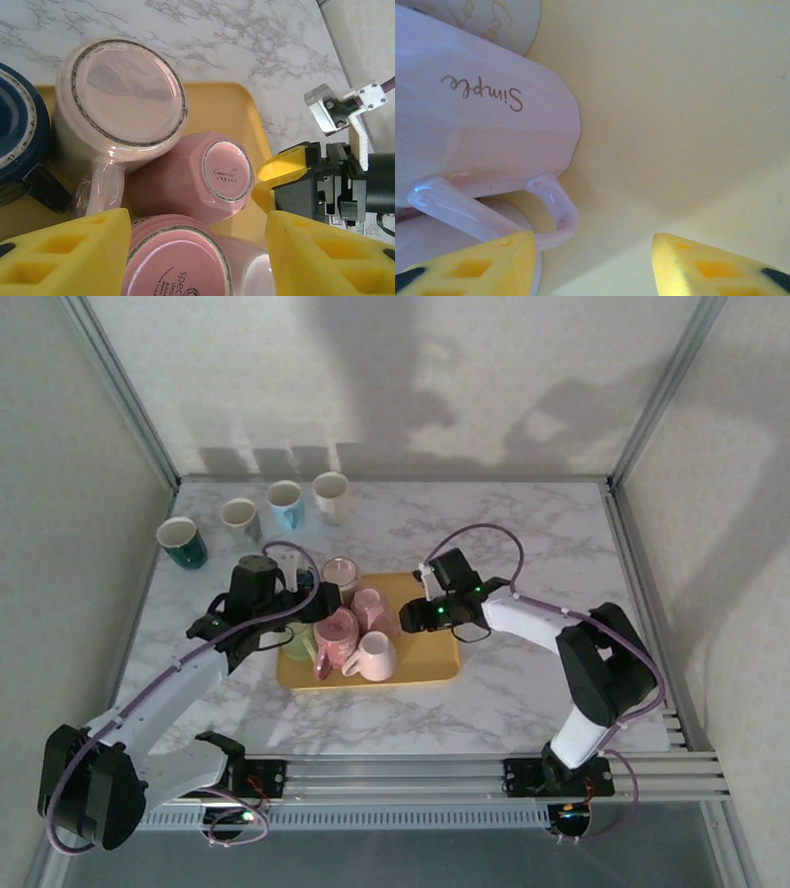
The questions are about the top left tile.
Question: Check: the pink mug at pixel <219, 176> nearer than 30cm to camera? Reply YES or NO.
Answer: YES

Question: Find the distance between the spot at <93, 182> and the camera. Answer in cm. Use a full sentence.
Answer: The depth of the spot at <93, 182> is 14.4cm.

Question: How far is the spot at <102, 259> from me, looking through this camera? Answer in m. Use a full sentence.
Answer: From the lens, the spot at <102, 259> is about 0.070m away.

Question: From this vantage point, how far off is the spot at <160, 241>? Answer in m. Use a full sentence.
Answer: From the lens, the spot at <160, 241> is about 0.132m away.

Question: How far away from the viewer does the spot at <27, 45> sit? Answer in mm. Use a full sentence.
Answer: Looking through the camera, the spot at <27, 45> is about 235mm away.

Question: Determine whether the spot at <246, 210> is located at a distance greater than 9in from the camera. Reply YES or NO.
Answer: YES

